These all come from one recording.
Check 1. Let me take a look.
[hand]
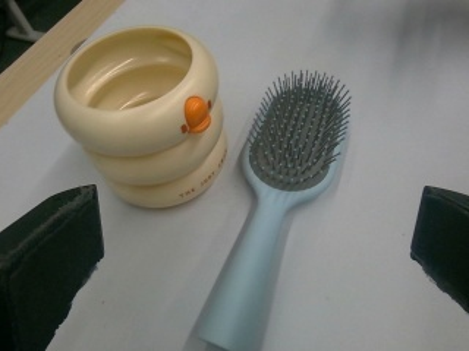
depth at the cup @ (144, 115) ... 7 in
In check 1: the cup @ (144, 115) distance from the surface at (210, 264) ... 4 in
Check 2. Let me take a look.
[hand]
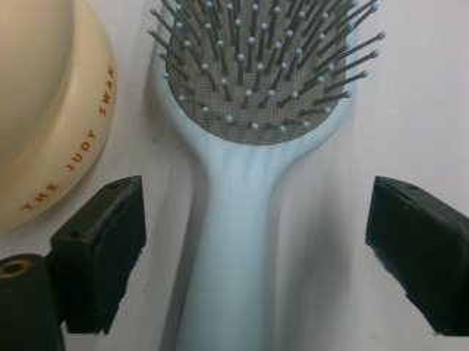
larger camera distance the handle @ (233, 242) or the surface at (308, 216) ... The surface at (308, 216)
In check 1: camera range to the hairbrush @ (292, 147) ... 9 in
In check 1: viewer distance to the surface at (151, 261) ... 9 in
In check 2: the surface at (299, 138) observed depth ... 4 in
